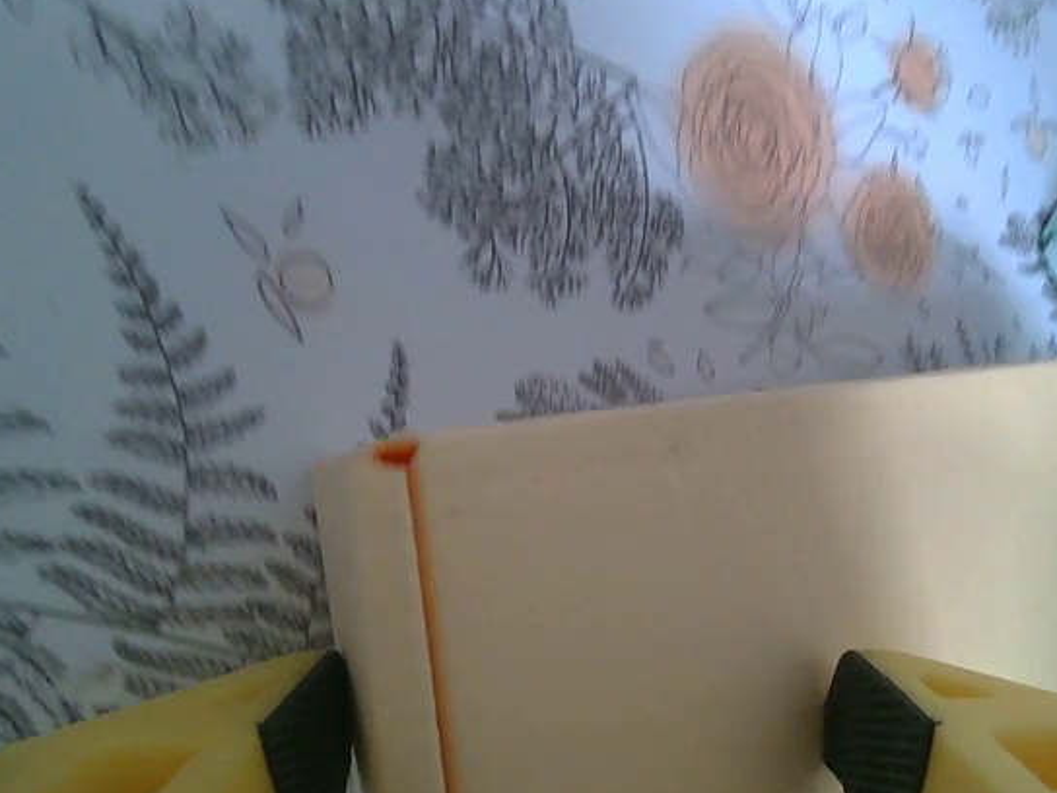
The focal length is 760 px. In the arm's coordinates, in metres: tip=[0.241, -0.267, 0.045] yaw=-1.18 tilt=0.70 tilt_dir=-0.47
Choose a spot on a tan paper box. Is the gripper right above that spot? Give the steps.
Tan paper box: pixel (599, 613)
Where the gripper would land: (596, 688)
Error right in the picture ≈ -0.007 m
Error up in the picture ≈ 0.013 m
Picture right, in the arm's axes = (cos(yaw), sin(yaw)) = (cos(-1.18), sin(-1.18)) = (0.381, -0.925)
Picture up, in the arm's axes = (-sin(yaw), cos(yaw)) = (0.925, 0.381)
Move = error right * picture right + error up * picture up = -0.007 * (0.381, -0.925) + 0.013 * (0.925, 0.381) = (0.009, 0.011) m
Target = tip + move = (0.241, -0.267) + (0.009, 0.011) = (0.250, -0.256) m
Length of the move = sqrt(0.009^2 + 0.011^2) = 0.014 m
Lined up (within 0.02 m)? 0.014 < 0.02, so yes
